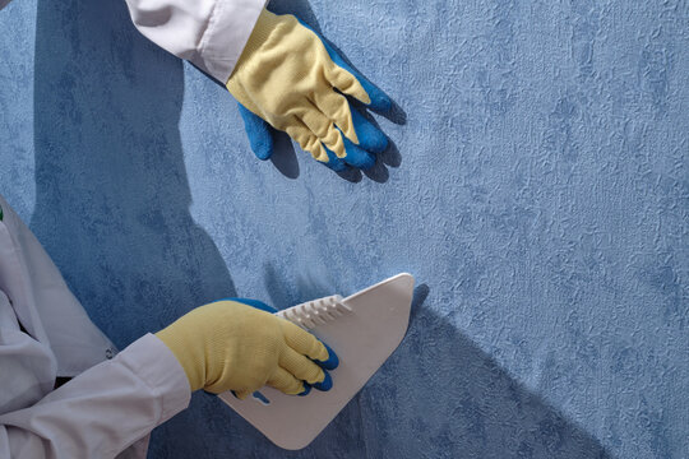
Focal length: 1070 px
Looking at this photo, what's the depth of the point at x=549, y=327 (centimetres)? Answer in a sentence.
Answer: In this image, the depth of the point at x=549, y=327 is roughly 101.2 cm.
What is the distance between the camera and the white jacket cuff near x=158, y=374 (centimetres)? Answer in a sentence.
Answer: The white jacket cuff near x=158, y=374 has a depth from the camera of 99.2 cm.
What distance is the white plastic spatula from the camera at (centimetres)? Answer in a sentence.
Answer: The white plastic spatula has a depth from the camera of 111.8 cm.
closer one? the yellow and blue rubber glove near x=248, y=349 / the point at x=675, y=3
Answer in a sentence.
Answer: Checking the yellow and blue rubber glove near x=248, y=349 against the point at x=675, y=3, the one with less depth is the point at x=675, y=3.
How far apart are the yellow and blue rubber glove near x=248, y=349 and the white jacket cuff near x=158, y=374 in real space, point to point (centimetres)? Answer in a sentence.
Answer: The estimated distance from the white jacket cuff near x=158, y=374 to the yellow and blue rubber glove near x=248, y=349 is 9.7 cm.
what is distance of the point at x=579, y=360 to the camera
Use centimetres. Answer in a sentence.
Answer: Along the camera's viewing axis, the point at x=579, y=360 is 100.8 cm out.
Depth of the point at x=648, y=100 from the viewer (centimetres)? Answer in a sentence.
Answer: The range from the camera to the point at x=648, y=100 is 92.2 cm.
